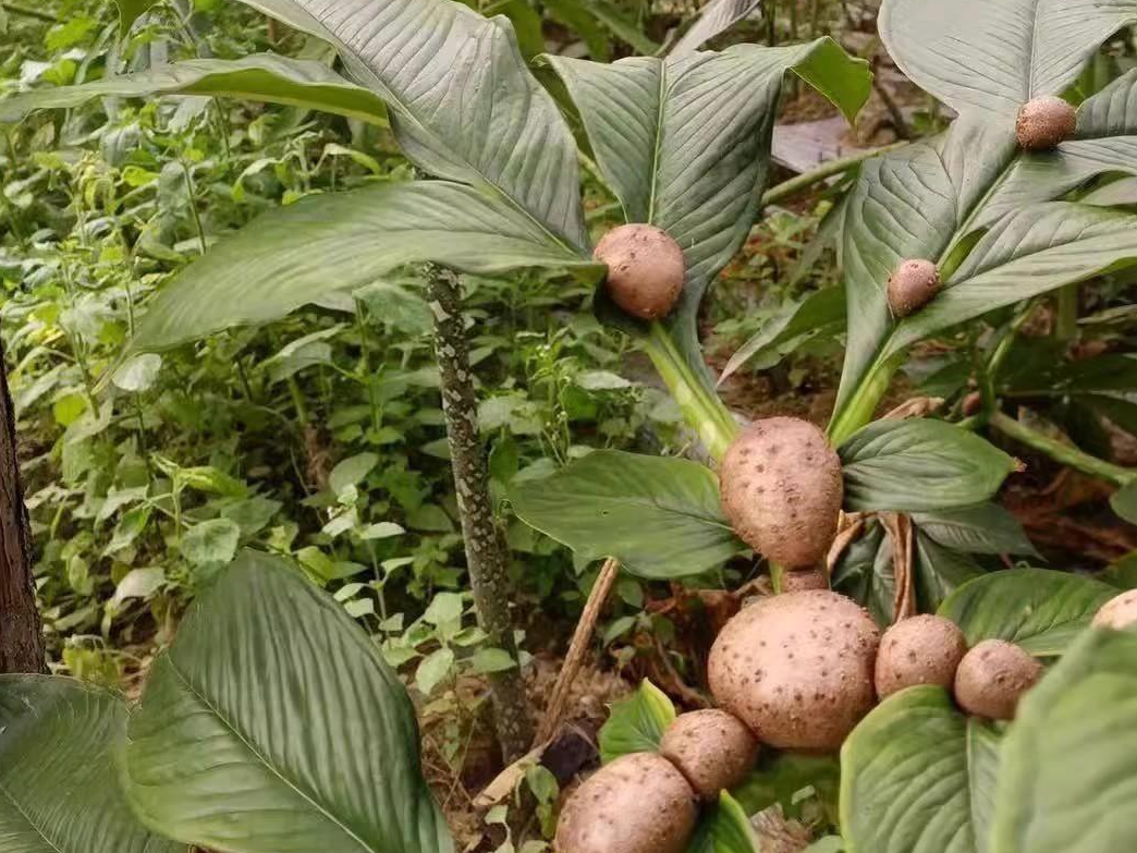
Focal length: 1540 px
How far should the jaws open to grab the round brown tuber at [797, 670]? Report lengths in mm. 38 millimetres
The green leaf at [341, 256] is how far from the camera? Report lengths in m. 0.382 metres
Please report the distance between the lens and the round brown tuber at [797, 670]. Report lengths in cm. 35.5 centimetres
